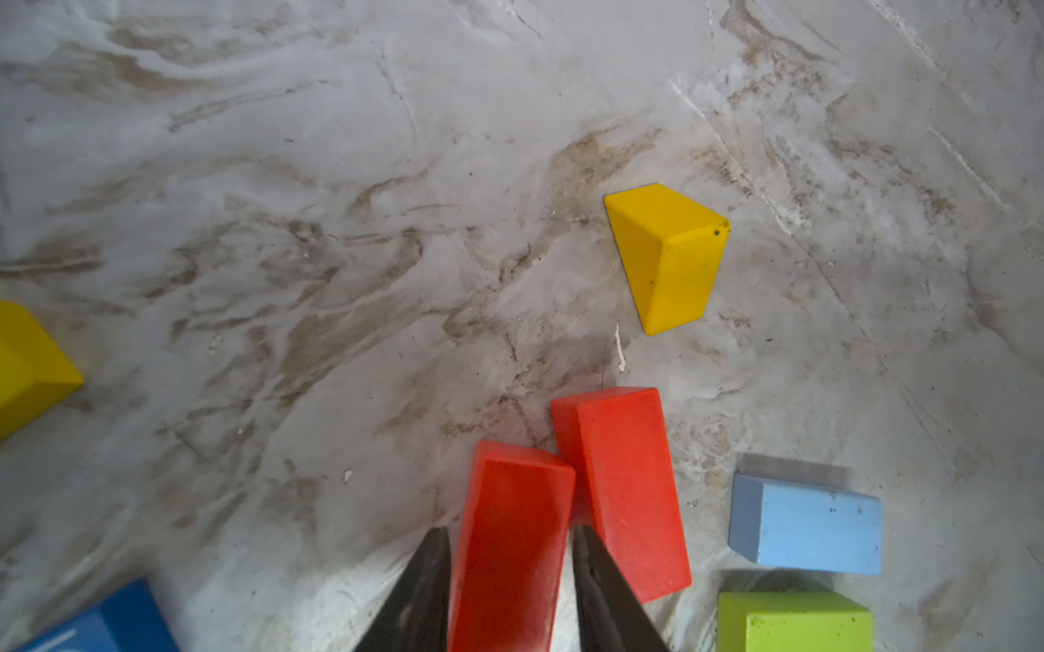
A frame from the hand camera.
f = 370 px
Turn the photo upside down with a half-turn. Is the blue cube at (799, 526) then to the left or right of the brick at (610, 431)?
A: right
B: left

B

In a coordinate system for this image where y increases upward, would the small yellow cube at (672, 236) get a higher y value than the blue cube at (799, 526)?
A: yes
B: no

A

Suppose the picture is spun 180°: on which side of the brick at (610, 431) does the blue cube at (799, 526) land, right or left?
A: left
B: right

A

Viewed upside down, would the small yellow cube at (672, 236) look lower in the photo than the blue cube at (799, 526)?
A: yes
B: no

A

